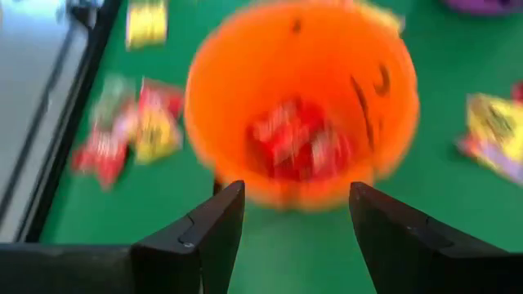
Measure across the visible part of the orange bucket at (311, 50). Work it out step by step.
Real span ≈ 17.2 cm
Edges: (185, 97), (418, 113)
Apparent span = √((418 − 185)² + (113 − 97)²) = 234 px
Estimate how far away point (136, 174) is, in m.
0.35
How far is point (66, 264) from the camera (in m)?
0.04
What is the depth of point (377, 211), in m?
0.08
